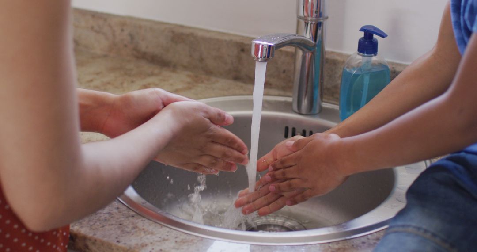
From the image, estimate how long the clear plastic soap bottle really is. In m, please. 0.15m
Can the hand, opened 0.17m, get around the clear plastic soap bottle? yes
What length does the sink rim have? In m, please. 0.38m
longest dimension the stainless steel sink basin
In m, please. 0.47m
